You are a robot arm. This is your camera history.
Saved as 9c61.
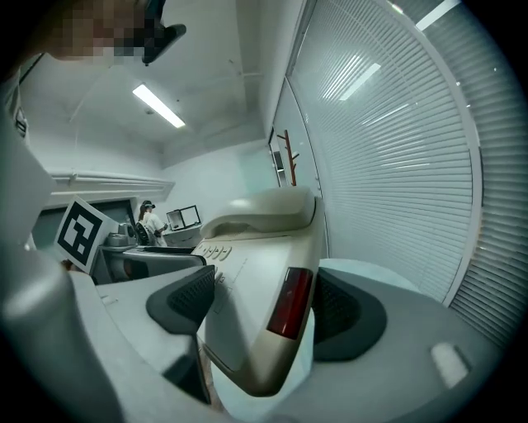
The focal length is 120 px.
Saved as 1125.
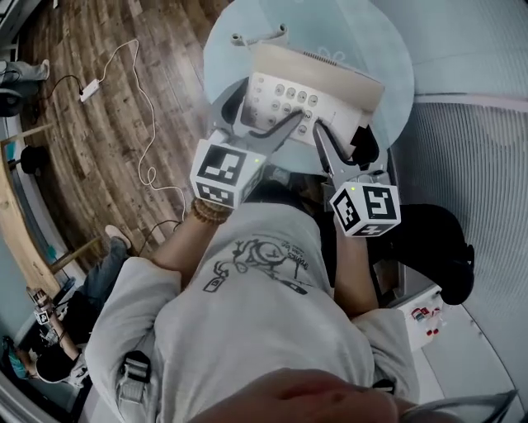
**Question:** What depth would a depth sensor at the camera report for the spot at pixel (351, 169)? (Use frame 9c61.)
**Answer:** The distance from the camera to the spot at pixel (351, 169) is 0.68 m.

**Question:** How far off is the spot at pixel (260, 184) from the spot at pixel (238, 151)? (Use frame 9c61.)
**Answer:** Between the spot at pixel (238, 151) and the spot at pixel (260, 184), the distance is 1.01 m.

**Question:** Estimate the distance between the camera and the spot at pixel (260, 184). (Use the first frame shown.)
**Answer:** The spot at pixel (260, 184) has a depth from the camera of 3.00 m.

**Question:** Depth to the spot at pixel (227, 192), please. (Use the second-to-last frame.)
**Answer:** The spot at pixel (227, 192) appears at a camera distance of 3.00 m.

